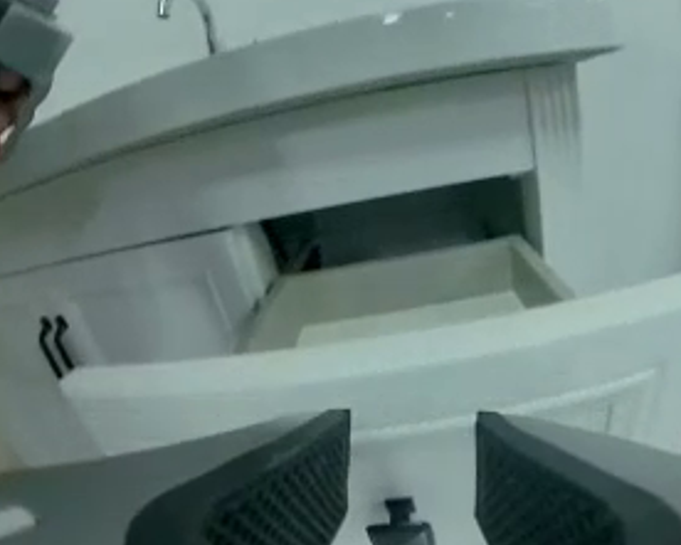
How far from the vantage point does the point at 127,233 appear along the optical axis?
365 mm

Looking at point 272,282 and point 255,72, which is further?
point 272,282

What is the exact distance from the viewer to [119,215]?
358 mm

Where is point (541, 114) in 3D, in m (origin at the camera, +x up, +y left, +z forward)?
(0.131, -0.165, 0.263)

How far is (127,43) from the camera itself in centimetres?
74.3

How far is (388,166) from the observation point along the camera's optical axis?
30.0cm

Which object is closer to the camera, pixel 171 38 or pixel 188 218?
pixel 188 218

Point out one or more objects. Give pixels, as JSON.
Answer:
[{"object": "knob", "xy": [400, 526]}]

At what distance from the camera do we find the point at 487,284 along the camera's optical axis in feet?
1.219

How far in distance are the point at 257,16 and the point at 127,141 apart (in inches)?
22.44

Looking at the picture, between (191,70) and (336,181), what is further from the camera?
(336,181)

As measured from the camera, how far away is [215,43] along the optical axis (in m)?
0.658

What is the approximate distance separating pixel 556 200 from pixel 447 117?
128 millimetres

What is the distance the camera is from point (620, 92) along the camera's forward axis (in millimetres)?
599

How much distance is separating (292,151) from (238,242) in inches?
4.41

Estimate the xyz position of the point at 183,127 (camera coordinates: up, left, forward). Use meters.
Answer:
(0.113, 0.129, 0.282)

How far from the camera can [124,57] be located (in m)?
0.758

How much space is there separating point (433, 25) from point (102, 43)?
0.919 m
